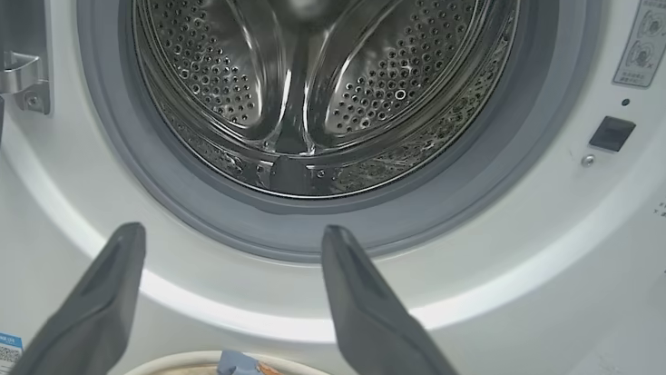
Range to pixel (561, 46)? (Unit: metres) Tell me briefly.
0.302m from the camera.
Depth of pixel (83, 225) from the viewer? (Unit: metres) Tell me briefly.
That's 0.358m.
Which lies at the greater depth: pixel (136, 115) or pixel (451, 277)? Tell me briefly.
Pixel (451, 277).
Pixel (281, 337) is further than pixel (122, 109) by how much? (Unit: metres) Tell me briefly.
Around 0.112m deeper.
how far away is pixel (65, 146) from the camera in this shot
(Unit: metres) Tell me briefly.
Close to 0.323m.
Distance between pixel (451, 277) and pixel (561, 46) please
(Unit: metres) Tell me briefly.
Roughly 0.204m in a straight line.
